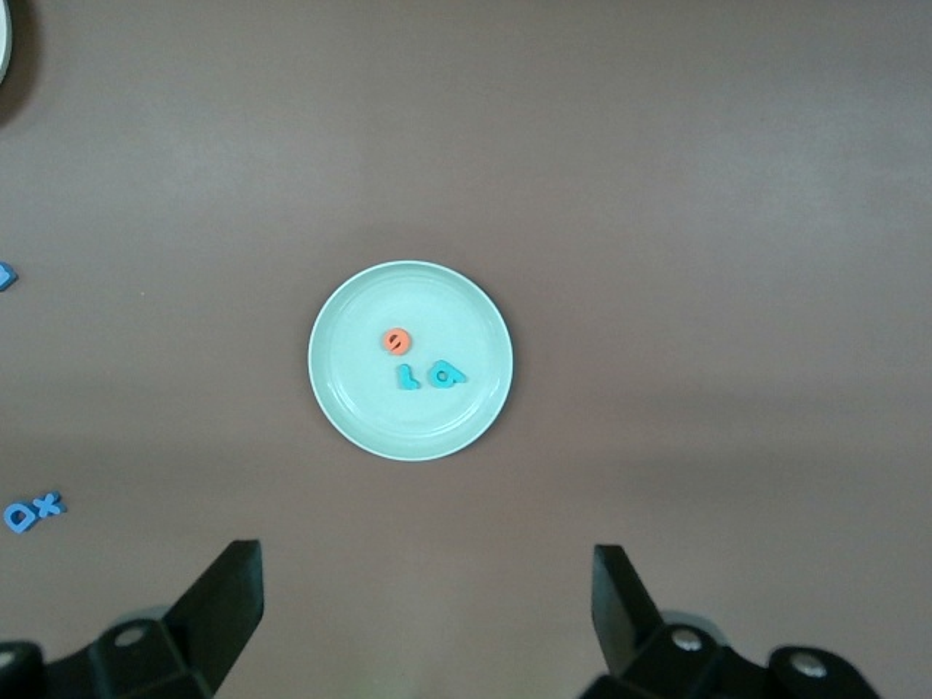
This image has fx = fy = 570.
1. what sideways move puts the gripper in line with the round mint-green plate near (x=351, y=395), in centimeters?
left: 10.4
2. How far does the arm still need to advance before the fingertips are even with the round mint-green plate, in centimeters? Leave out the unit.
40.6
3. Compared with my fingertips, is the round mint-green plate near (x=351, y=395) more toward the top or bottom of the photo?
top
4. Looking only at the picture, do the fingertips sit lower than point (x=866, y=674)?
no
